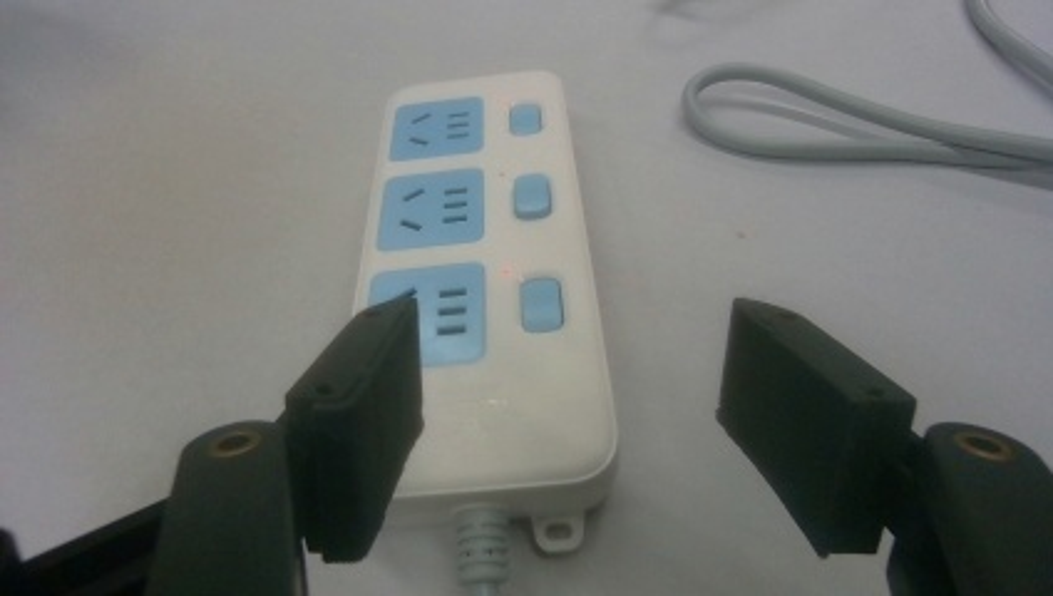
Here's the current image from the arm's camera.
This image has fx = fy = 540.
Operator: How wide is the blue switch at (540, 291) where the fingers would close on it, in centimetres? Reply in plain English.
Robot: Measured across, the blue switch at (540, 291) comes to 1.1 cm.
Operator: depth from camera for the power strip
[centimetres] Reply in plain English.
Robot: In this image, the depth of the power strip is roughly 16.7 cm.
